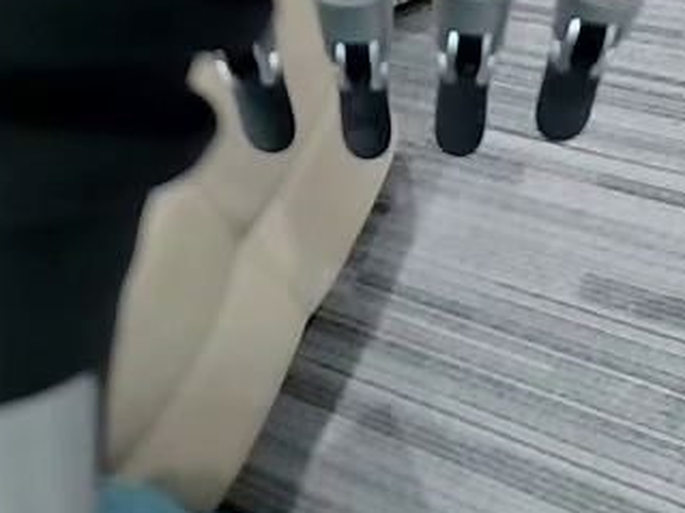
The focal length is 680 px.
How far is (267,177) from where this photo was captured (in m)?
0.574

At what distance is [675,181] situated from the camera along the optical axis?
0.668 metres

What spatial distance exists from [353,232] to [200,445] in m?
0.262

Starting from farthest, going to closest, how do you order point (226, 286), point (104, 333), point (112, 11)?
point (226, 286) > point (104, 333) > point (112, 11)

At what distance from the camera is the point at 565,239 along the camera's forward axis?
26.77 inches

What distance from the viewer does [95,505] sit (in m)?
0.098

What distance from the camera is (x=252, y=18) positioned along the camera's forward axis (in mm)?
66

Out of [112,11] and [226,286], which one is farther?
[226,286]

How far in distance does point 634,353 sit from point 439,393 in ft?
0.622

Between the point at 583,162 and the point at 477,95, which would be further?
the point at 583,162

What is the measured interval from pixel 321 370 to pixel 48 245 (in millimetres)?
654

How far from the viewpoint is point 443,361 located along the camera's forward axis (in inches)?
26.28

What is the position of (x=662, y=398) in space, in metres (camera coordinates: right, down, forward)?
(0.288, 0.128, 0.582)

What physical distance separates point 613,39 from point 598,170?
616 millimetres

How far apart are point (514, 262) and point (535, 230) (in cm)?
4.4

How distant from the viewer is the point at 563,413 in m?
0.607

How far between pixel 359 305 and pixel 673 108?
407 millimetres

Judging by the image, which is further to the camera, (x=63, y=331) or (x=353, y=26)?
(x=353, y=26)

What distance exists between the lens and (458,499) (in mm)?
609

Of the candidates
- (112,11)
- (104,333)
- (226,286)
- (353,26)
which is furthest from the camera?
(226,286)

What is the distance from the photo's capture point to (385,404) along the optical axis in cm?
67.0

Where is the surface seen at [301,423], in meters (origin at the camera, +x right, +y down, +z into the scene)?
(-0.039, 0.168, 0.691)

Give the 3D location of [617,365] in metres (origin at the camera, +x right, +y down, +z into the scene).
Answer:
(0.256, 0.103, 0.608)
